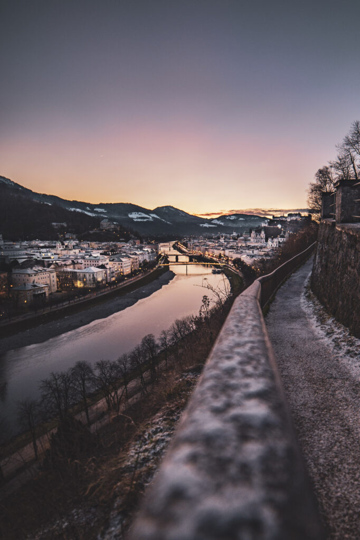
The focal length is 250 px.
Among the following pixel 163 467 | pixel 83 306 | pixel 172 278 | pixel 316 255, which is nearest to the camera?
pixel 163 467

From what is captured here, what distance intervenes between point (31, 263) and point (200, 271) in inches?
1662

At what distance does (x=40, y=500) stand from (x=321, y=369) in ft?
18.7

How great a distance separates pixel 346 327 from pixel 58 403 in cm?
1417

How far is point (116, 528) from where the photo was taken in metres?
2.41

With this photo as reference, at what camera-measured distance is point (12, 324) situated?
99.2ft

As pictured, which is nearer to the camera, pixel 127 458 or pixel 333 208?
pixel 127 458

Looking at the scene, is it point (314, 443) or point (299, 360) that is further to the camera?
point (299, 360)

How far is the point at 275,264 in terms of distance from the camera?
15602 mm

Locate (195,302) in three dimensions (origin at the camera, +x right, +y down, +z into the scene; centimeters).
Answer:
(230, 480, 3656)

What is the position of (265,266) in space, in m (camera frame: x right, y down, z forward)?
(6.91, -0.32, 19.91)

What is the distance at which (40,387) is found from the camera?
15484 mm

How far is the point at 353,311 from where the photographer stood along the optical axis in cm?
548

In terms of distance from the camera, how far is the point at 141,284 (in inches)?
2088

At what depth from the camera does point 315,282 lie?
9406mm

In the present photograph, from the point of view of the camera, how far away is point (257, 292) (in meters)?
4.62

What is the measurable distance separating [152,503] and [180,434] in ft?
0.83

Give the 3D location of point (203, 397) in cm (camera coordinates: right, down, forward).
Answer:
(11, 58, 112)

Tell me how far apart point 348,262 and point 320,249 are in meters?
3.84

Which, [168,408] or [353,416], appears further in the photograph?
[168,408]

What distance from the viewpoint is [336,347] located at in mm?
4953

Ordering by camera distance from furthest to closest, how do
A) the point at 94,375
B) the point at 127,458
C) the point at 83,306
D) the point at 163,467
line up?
the point at 83,306 → the point at 94,375 → the point at 127,458 → the point at 163,467

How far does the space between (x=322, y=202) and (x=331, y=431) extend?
416 inches
